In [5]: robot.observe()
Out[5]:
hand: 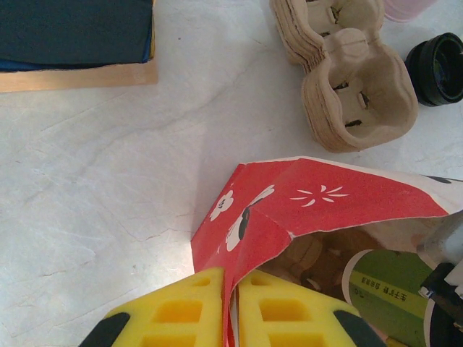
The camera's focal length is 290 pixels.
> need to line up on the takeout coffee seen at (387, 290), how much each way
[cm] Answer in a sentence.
Move 11.6cm right and 9.4cm down.
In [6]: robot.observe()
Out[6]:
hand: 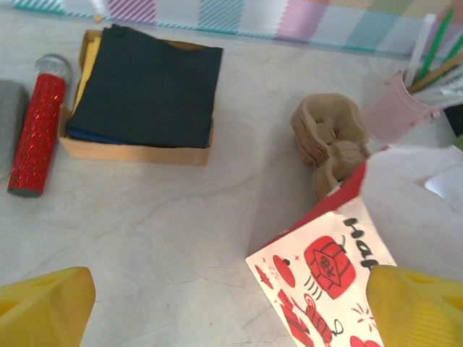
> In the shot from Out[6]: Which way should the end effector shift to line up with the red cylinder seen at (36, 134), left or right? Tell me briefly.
Left.
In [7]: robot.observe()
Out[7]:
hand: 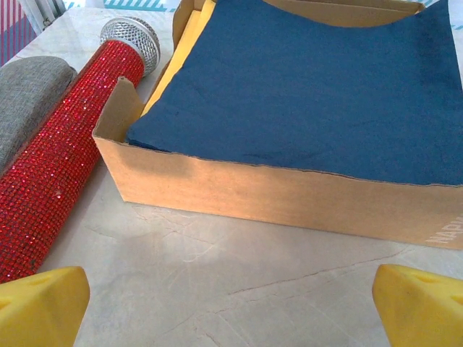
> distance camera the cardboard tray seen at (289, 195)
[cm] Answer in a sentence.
The depth is 14.4cm.
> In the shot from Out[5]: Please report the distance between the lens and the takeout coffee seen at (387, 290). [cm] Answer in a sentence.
I'd estimate 20.6cm.
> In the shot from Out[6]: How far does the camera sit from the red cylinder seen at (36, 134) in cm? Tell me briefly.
Somewhere near 39.0cm.
